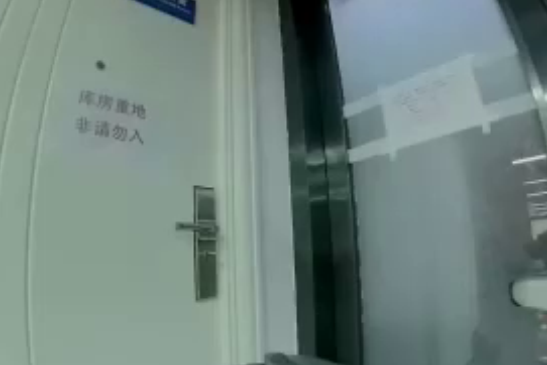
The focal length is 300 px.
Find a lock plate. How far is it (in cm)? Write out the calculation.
Position in the image: (202, 240)
Opposite edges: (197, 186), (197, 299)
Span in the image = 299 - 186 = 113 px
Actual span ~ 33.5 cm
Distance from the camera = focal length * actual span / span in the image = 300 * 33.5 / 113 = 88.9 cm
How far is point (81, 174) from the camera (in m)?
0.677
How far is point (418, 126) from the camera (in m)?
0.941
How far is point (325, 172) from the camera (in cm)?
118.9
